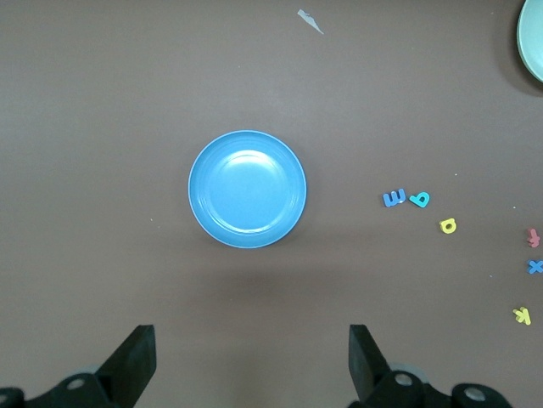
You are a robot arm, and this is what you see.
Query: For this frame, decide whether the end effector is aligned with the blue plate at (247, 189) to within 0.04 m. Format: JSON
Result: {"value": false}
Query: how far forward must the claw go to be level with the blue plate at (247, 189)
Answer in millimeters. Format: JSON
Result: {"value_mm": 406}
